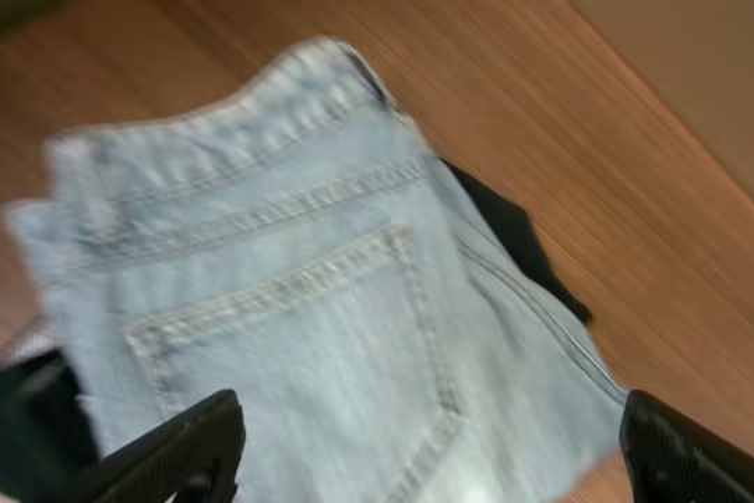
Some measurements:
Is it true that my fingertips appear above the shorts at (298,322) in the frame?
No.
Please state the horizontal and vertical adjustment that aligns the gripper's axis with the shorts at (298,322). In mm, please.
To line the gripper up with the shorts at (298,322) in its own frame, it should move 85 millimeters to the left and 88 millimeters down.
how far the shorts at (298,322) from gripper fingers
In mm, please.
200 millimeters from the fingertips.
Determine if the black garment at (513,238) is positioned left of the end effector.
no
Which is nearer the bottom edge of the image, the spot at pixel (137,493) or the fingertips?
The spot at pixel (137,493) is closer to the bottom edge than the fingertips.
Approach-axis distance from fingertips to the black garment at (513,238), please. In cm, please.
The black garment at (513,238): 23.9 centimeters.
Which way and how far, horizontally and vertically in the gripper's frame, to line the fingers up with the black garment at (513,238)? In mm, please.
It's 57 millimeters to the right and 67 millimeters down.
